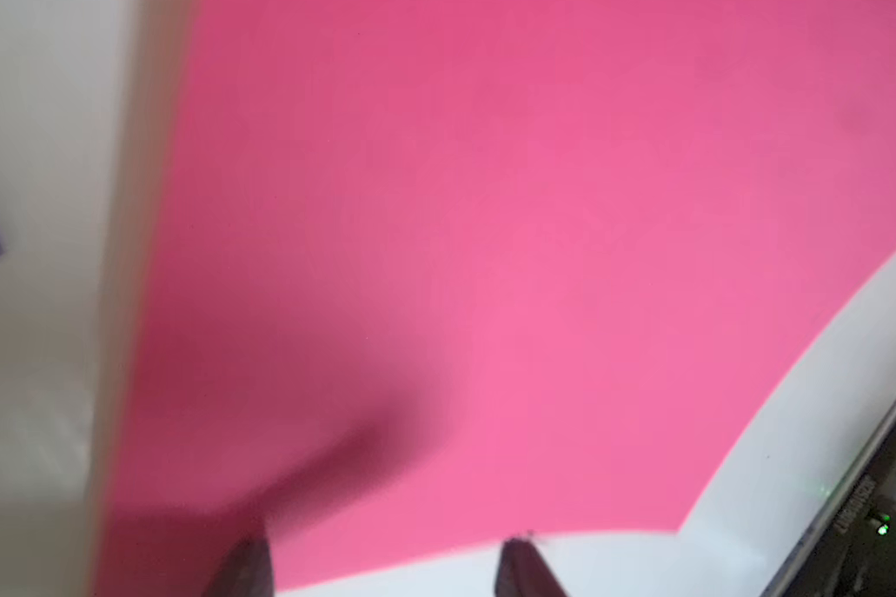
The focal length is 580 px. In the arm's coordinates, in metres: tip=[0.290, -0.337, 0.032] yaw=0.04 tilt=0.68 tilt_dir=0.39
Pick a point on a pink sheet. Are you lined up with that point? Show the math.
Pink sheet: at (588, 64)
Where the gripper would land if lowered vertically: (329, 511)
Offset right in the image ≈ 0.034 m
Offset up in the image ≈ 0.075 m
Image right, in the arm's axes = (cos(yaw), sin(yaw)) = (cos(0.04), sin(0.04)) = (0.999, 0.040)
Image up, in the arm's axes = (-sin(yaw), cos(yaw)) = (-0.040, 0.999)
Move = offset right · image right + offset up · image up = 0.034 · (0.999, 0.040) + 0.075 · (-0.040, 0.999) = (0.031, 0.076) m
New position = tip + move = (0.290, -0.337) + (0.031, 0.076) = (0.321, -0.261) m
Distance to move = √(0.031² + 0.076²) = 0.082 m
Lined up (within 0.02 m)? 0.082 ≥ 0.02, so no
